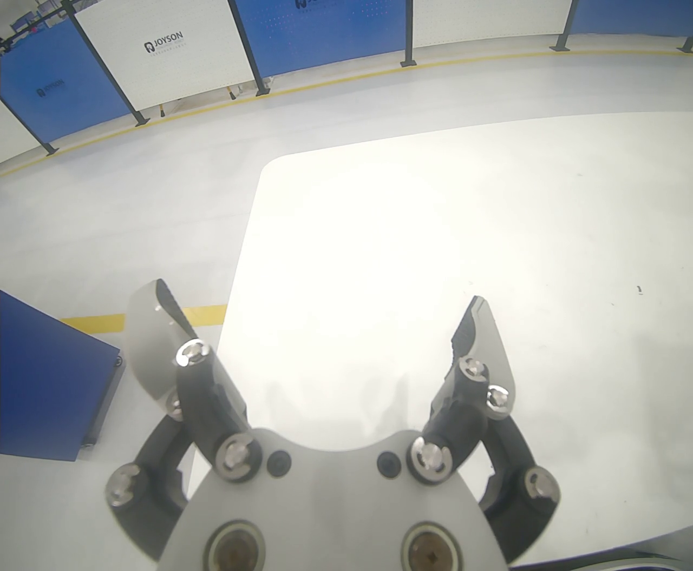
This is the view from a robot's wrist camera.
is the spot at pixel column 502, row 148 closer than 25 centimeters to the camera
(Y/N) N.
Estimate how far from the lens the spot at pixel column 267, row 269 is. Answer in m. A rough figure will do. That's 0.36 meters.
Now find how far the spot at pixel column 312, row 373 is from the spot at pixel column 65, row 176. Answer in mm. Best guess: 3981 millimeters.
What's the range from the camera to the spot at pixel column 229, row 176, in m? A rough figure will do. It's 1.93 meters away.
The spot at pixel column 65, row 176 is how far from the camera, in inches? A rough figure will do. It's 103 inches away.
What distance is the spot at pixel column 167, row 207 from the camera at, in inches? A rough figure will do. I'd estimate 73 inches.
